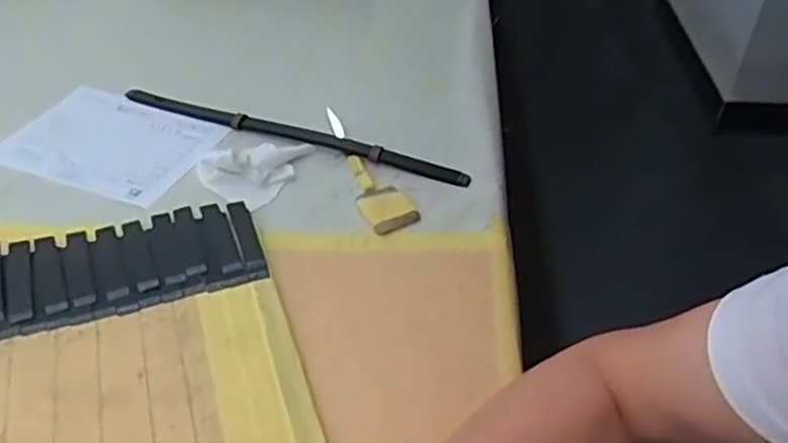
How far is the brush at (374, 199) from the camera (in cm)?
70.3
